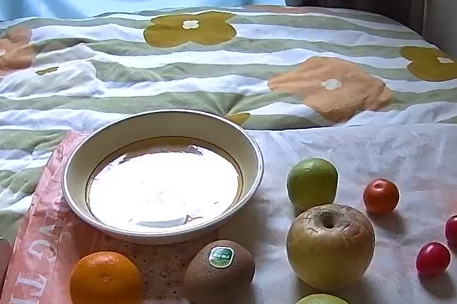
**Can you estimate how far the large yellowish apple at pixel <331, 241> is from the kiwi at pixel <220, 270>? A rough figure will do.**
3 in

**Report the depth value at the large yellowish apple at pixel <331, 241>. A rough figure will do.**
13 in

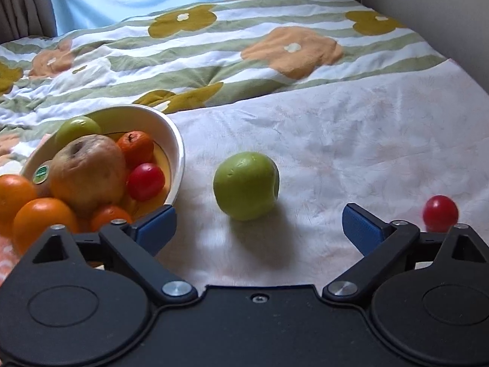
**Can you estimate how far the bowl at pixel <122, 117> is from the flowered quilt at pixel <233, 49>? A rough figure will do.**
23 in

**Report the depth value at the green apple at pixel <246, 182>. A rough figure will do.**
8 in

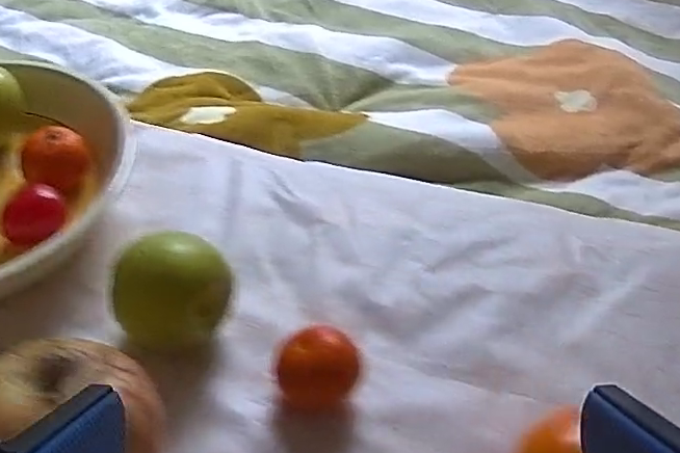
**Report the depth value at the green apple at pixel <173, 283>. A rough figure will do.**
12 in

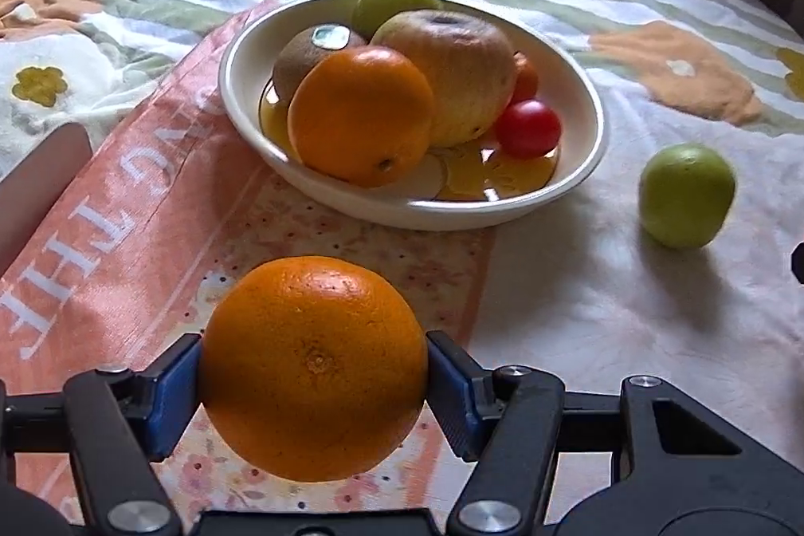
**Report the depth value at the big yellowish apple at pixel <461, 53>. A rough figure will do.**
10 in

